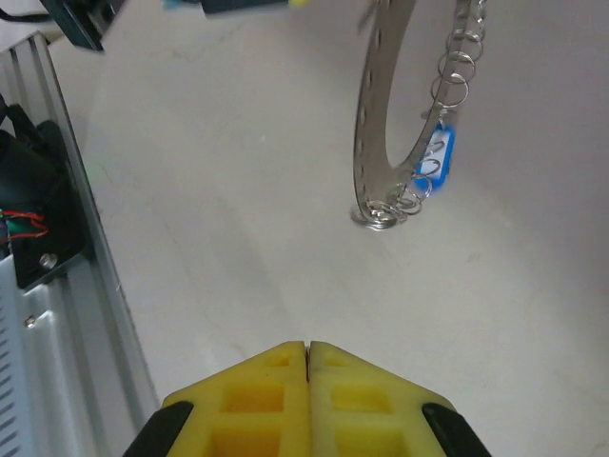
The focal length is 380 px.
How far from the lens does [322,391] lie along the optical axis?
6.8 centimetres

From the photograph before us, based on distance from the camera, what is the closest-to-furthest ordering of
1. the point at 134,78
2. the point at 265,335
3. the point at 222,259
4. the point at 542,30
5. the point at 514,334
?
1. the point at 514,334
2. the point at 265,335
3. the point at 222,259
4. the point at 542,30
5. the point at 134,78

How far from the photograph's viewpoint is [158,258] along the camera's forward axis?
0.995 feet

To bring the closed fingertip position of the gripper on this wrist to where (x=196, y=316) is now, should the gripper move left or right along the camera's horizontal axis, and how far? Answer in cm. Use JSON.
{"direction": "left", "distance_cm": 7.9}

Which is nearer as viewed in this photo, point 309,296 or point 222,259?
point 309,296

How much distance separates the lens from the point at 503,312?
0.729 ft

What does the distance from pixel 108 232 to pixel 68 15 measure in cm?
24.7

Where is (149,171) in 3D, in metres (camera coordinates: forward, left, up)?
(0.350, 0.144, 0.053)

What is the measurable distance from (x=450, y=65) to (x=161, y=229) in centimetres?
28.3

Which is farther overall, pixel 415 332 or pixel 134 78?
pixel 134 78

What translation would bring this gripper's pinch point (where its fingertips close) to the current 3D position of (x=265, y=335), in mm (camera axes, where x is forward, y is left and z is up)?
(159, 27, -39)

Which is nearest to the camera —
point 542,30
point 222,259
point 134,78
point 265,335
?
point 265,335

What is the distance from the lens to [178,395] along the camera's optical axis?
66 millimetres

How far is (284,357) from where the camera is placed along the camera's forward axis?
0.082 metres

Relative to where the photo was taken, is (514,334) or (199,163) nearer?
(514,334)

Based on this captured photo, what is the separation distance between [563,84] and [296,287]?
0.253 metres

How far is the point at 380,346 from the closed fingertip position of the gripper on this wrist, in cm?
15.1

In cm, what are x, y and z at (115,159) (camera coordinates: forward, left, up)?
(37.1, 18.7, 6.9)

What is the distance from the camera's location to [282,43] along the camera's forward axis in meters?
0.386

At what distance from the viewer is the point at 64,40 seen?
20.06 inches

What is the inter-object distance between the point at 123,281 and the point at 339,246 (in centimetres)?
17.8

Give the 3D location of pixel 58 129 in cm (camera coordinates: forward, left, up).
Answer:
(41.5, 27.4, 11.1)

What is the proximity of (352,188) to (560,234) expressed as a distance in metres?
0.140

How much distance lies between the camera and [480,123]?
284mm

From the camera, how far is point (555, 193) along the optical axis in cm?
24.6

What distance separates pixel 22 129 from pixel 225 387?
1.295 ft

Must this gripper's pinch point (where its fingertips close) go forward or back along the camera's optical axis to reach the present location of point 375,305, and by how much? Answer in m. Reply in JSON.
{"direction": "forward", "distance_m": 0.150}
